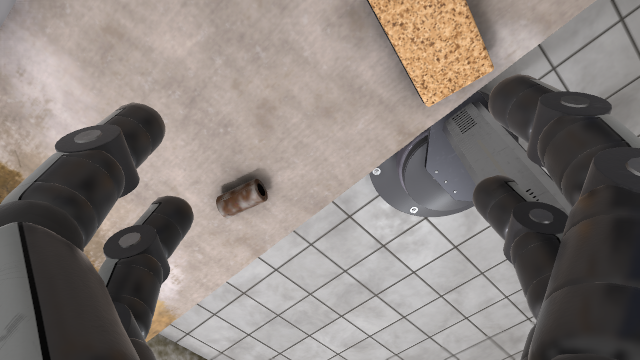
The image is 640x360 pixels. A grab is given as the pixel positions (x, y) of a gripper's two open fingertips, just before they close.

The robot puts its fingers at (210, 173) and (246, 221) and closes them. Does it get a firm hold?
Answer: Yes

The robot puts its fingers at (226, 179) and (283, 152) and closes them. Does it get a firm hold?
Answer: No

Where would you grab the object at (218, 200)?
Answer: [[230, 177], [253, 208]]

